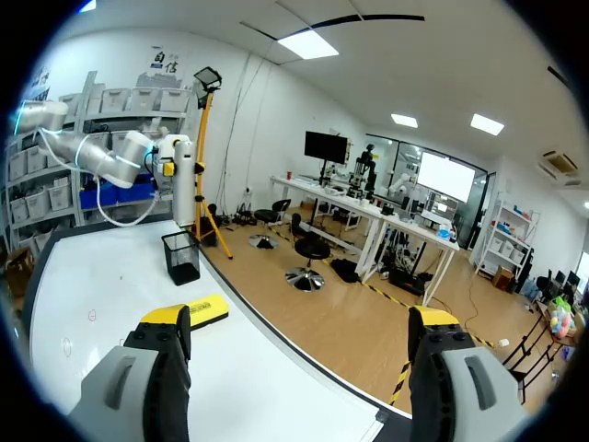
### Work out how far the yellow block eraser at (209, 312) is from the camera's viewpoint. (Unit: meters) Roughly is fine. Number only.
0.3

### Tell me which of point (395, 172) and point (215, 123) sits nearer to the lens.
point (215, 123)

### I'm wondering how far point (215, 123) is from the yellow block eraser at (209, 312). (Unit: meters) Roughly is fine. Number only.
2.6

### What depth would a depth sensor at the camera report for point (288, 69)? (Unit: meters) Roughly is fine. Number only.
2.7

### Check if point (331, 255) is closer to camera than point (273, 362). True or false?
False

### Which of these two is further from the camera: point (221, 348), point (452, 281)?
point (452, 281)

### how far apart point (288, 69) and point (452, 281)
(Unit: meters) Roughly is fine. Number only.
4.5

